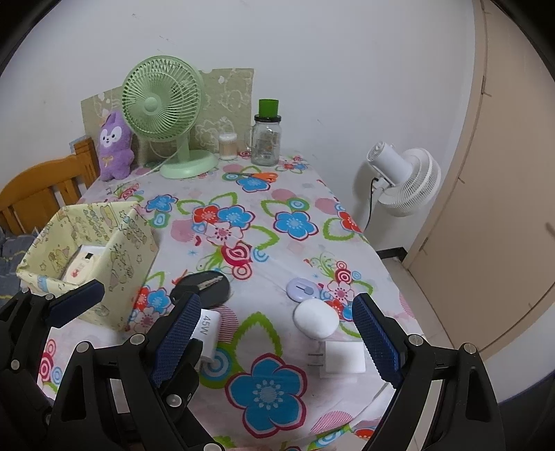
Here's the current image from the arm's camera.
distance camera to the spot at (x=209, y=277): 10.3 in.
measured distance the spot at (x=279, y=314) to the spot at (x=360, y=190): 30.9 in.
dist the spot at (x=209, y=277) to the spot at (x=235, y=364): 4.5 in.
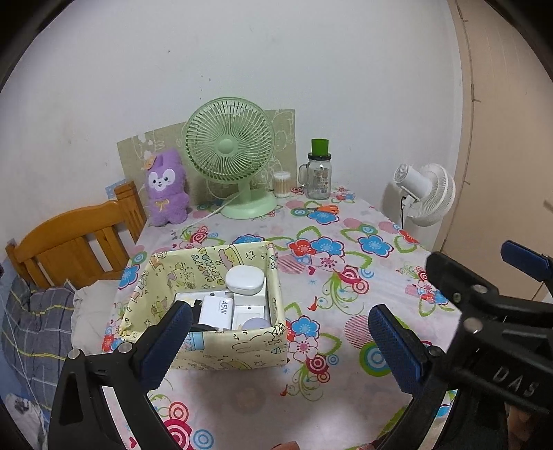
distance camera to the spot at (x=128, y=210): 22.1 in.
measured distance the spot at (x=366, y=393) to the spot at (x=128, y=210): 29.9 in.
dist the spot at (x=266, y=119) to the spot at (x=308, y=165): 9.0 in.
